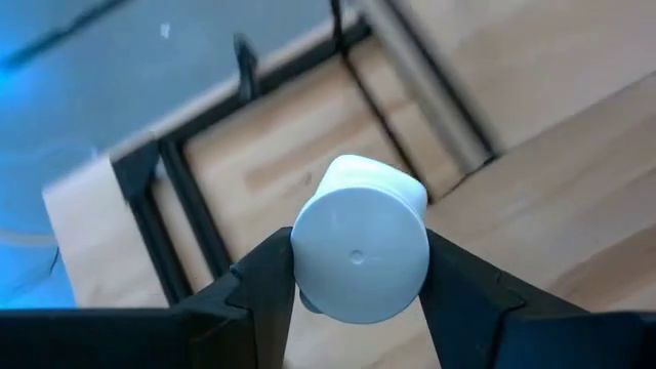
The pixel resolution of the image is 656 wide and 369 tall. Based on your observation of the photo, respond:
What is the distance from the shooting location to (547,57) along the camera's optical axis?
0.35m

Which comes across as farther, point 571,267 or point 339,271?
point 571,267

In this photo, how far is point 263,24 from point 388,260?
1481 millimetres

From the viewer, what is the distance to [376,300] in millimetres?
94

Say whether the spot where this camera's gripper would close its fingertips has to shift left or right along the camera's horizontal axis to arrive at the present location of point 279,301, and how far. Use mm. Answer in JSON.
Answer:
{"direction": "left", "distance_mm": 22}

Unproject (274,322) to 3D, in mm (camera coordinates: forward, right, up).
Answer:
(75, -13, -31)

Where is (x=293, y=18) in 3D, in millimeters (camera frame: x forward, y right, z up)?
(1351, -150, 690)

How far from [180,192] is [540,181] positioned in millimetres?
386

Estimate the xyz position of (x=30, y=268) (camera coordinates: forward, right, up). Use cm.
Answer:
(129.6, -118.4, -31.8)

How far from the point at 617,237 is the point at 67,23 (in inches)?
80.23

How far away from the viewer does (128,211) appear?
15.57 inches

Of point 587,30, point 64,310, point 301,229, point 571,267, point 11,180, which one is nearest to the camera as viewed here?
point 64,310

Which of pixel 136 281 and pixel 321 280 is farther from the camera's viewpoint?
pixel 136 281

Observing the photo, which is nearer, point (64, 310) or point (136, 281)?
point (64, 310)

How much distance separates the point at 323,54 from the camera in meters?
0.38

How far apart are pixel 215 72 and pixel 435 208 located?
4.133ft

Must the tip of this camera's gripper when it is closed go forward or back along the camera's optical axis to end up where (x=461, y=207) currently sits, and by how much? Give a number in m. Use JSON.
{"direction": "forward", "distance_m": 0.233}

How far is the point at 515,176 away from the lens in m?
0.34

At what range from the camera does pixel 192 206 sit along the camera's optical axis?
0.37 meters

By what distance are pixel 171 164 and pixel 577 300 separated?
0.45 m

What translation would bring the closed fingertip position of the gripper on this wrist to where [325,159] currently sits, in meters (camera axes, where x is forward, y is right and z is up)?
(0.263, -0.016, 0.050)

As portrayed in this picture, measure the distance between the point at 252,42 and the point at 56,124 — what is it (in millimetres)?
910

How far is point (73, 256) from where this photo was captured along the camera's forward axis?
0.40m

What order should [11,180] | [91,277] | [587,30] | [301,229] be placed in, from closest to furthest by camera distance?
1. [301,229]
2. [587,30]
3. [91,277]
4. [11,180]

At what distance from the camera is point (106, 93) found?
139.6 cm

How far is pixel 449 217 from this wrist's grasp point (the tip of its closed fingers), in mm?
259

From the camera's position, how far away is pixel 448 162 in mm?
352
